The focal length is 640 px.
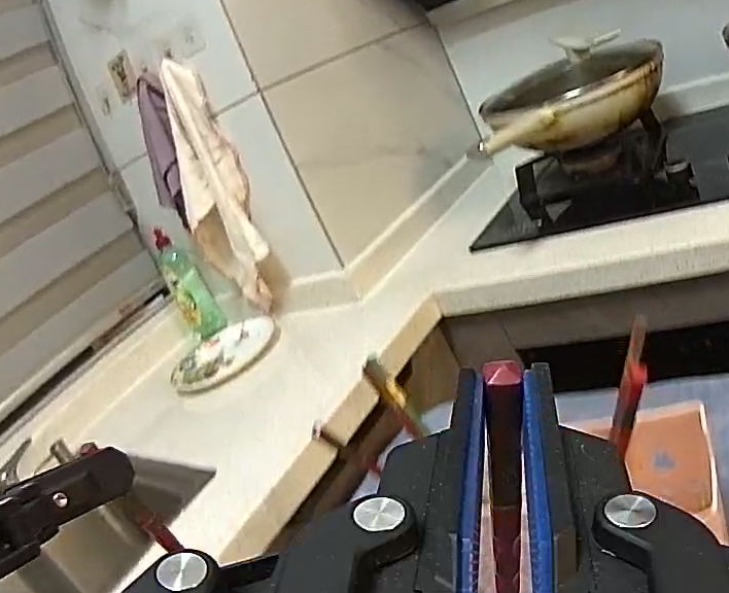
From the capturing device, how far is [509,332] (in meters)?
0.895

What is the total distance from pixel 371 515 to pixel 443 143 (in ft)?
4.090

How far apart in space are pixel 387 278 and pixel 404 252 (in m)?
0.081

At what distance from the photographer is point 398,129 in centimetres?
116.5

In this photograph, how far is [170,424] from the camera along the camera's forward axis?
0.924 meters

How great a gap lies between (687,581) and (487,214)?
1.070 metres

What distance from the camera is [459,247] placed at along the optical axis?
1.021 m

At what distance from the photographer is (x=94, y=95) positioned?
3.705 feet

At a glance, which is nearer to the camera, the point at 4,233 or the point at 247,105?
the point at 247,105

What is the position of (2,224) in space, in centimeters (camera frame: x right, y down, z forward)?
(-67.0, -10.8, 102.6)

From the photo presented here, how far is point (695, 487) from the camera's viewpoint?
35.0cm

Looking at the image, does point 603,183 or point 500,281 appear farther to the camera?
point 603,183

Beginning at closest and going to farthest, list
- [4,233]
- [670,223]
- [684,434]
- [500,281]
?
[684,434]
[670,223]
[500,281]
[4,233]

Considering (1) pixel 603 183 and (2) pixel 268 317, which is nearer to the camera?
(1) pixel 603 183

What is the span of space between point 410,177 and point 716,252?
628 mm

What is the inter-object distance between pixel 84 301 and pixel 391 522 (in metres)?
1.195

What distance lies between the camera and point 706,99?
41.59 inches

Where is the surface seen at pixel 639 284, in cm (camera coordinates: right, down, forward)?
(33.6, -1.1, 73.4)

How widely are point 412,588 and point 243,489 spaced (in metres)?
0.644

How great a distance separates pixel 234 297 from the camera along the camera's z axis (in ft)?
3.877

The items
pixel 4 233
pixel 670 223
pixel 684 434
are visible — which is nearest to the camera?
pixel 684 434

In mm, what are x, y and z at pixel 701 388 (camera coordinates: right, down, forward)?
(318, 96, 548)

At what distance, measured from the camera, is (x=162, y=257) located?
3.832 feet
